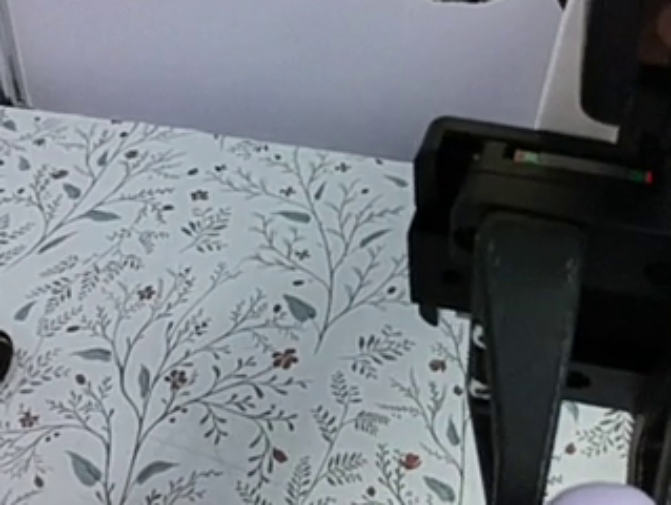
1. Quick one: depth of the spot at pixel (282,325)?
51.2 centimeters
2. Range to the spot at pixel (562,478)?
40.8 centimeters
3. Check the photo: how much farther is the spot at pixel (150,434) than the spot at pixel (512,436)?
31.9 centimeters
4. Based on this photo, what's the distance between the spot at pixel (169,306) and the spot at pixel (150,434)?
11.6 centimeters
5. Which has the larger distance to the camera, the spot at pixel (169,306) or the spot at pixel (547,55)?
The spot at pixel (547,55)
